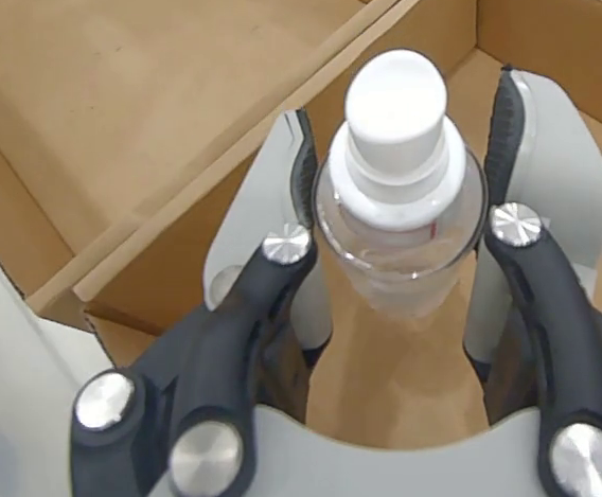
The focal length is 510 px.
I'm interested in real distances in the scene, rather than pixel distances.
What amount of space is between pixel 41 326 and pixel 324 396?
137 mm

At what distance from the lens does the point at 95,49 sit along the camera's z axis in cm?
32.1

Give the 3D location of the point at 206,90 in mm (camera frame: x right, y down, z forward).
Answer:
(-56, -86, 288)

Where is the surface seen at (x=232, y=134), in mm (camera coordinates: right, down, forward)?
(-28, -42, 197)

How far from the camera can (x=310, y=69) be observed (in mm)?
198

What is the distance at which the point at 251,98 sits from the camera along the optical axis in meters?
0.278

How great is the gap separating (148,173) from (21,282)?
0.302 ft

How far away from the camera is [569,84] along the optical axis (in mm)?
220

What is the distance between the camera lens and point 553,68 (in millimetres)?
221

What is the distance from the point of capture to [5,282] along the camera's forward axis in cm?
28.1

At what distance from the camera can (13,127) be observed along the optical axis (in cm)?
31.4

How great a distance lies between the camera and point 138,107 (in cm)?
29.6

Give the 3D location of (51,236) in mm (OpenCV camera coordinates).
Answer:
(-115, -7, 267)

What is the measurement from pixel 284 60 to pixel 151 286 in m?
0.143

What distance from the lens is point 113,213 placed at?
0.276 m
